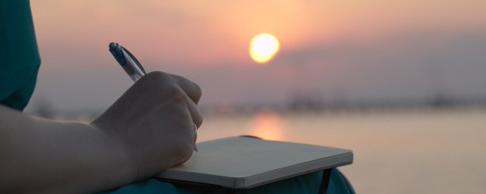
Camera-to-pen located at 132,67 range?
approx. 91.5 centimetres

The white notebook located at 253,162 — real length?
approx. 18.3 centimetres

What's the distance from my viewpoint to the white notebook located at 253,162?
approx. 87.6 centimetres

Tell me the actual length of the pen located at 132,67.
approx. 13.2 centimetres

